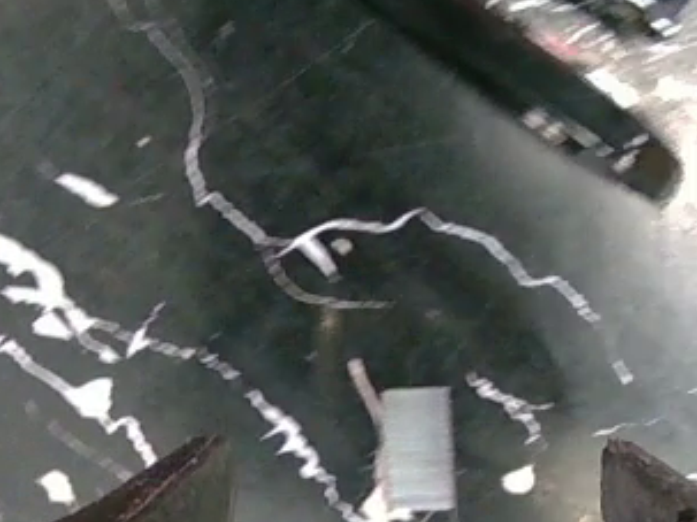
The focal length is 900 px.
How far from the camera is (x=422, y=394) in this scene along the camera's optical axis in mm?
165

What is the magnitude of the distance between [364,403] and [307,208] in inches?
1.49

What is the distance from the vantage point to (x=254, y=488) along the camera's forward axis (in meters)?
0.173

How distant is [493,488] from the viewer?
16.8 centimetres

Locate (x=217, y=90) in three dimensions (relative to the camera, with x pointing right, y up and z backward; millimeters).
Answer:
(-22, 29, -158)

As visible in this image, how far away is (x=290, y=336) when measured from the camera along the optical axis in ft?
0.545

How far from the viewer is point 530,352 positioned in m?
0.161

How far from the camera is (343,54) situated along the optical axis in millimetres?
155

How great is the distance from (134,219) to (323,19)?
1.91 inches

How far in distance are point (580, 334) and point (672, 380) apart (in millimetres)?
19

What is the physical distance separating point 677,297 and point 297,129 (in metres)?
0.073

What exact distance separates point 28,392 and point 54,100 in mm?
55

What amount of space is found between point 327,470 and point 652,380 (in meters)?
0.063

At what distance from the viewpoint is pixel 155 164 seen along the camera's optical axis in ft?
0.533

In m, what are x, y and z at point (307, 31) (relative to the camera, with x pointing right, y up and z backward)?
(-0.007, 0.038, -0.155)

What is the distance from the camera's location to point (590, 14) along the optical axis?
148 millimetres

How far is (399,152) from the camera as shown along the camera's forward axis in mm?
157

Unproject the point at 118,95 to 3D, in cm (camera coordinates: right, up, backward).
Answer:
(-3.9, 2.8, -16.1)
